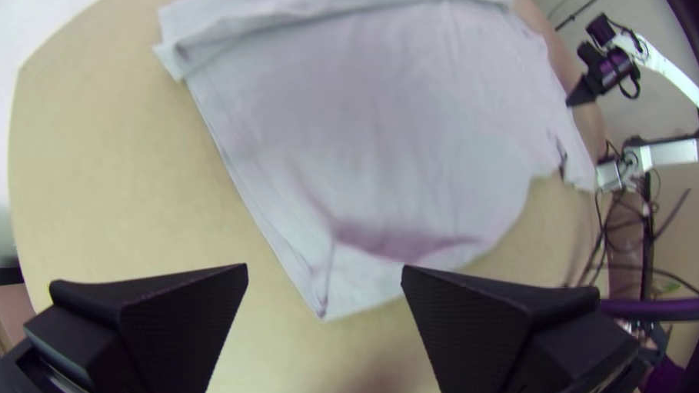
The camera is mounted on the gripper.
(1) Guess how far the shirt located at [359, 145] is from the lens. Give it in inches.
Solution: around 9.1 in
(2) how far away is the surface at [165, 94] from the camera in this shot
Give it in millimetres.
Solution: around 191 mm
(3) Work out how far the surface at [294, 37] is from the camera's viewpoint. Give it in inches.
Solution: around 9.3 in
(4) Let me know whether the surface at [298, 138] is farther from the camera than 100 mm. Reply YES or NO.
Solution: YES
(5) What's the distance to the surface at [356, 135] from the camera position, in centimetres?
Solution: around 23.3 cm
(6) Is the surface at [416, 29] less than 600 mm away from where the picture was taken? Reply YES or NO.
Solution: YES
